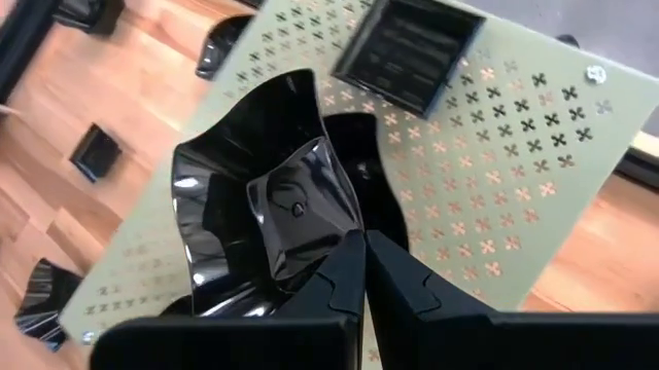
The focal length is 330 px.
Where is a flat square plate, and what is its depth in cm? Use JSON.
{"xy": [412, 51], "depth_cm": 18.0}
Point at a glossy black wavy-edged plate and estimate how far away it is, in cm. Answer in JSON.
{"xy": [263, 200], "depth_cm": 16.0}
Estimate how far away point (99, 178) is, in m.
0.45
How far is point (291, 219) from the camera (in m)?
0.15
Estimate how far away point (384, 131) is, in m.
0.19
